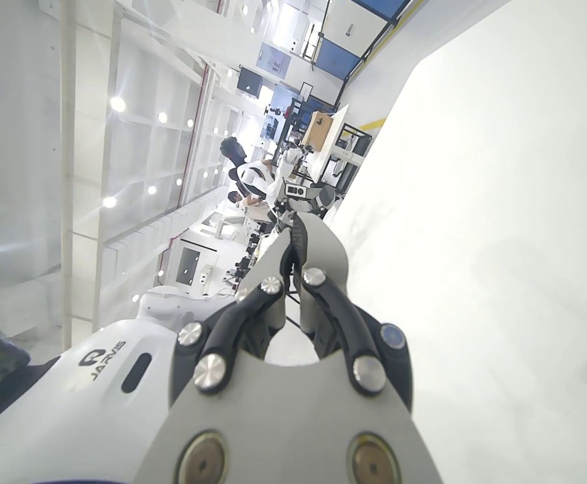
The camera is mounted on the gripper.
depth at the point at (178, 37): 3.4 m
the point at (207, 252) vs the point at (108, 342) closest: the point at (108, 342)
distance from the point at (178, 37) to the point at (296, 77): 2.3 m
depth difference (the point at (296, 77) farther than the point at (406, 152)): 4.1 m
the point at (505, 105) z-depth: 0.3 m
distance camera to the point at (175, 97): 4.2 m
